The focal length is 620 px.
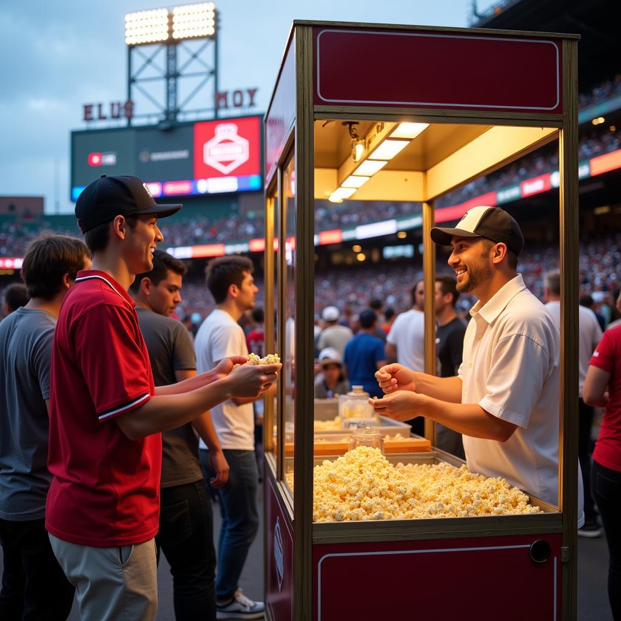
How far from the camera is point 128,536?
1.75 m

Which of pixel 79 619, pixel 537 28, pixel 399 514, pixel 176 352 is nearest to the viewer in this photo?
pixel 399 514

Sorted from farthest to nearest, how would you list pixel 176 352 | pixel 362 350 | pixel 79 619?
pixel 362 350
pixel 79 619
pixel 176 352

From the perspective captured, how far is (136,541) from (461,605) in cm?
107

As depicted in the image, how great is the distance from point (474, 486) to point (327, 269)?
29421mm

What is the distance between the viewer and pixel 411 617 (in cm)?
201

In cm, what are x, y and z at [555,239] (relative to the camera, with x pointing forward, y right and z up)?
(2195, 872, 252)

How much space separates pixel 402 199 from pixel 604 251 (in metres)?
18.0

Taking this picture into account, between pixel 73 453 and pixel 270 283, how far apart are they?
7.08 ft

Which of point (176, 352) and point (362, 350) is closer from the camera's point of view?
point (176, 352)

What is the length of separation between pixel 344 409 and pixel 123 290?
2.35 m

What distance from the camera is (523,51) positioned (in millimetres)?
2131

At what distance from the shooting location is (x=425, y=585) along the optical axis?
79.2 inches

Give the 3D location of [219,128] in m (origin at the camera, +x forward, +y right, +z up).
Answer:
(29.42, -4.36, 8.70)

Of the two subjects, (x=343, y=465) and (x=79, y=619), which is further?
(x=79, y=619)

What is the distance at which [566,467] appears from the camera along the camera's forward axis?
2100mm

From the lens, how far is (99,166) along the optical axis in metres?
31.4

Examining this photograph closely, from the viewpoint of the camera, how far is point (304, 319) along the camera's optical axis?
2.01m

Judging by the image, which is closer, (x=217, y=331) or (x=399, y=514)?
(x=399, y=514)

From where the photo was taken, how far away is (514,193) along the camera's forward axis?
1747 centimetres

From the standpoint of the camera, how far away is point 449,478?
8.18 ft

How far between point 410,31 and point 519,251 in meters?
0.96

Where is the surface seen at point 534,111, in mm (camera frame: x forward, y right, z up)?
(2135, 776, 690)
